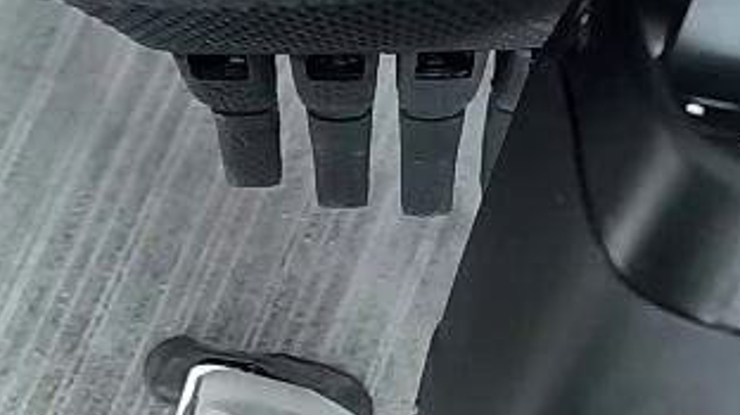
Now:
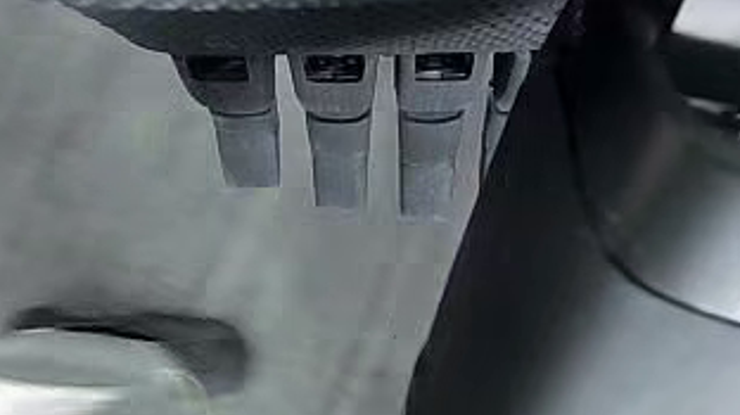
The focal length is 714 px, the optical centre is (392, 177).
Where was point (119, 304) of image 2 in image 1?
[251, 331]
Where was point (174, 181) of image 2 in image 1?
[300, 210]
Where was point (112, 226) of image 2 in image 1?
[244, 255]
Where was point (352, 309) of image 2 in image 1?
hidden
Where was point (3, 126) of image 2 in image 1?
[144, 162]
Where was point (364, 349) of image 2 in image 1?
hidden
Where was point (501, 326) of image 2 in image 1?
on the gripper
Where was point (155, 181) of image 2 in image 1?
[282, 210]
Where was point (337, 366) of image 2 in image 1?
hidden
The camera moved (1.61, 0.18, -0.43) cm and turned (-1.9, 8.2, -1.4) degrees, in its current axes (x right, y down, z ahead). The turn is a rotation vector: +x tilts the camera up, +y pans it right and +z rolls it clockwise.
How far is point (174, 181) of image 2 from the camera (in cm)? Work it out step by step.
Match in image 1: (300, 210)
Lens distortion: small
With the camera's turn undone = (300, 210) rotated by (1.9, -8.2, 1.4) degrees = (193, 183)
Disparity in x = 193 - 174 = 19 px
Pixels from centre = 193 - 392 = -199 px
Depth = (focal length * move right - pixels from centre * move ahead) / disparity = (714 * 1.61 - (-199) * (-0.43)) / 19 = (1149.54 - 85.57) / 19 = 1063.97 / 19 = 56.0 cm
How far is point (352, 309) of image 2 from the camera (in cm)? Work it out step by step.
Match in image 1: hidden, so can't triangulate
Depth by eye: about 61.7 cm
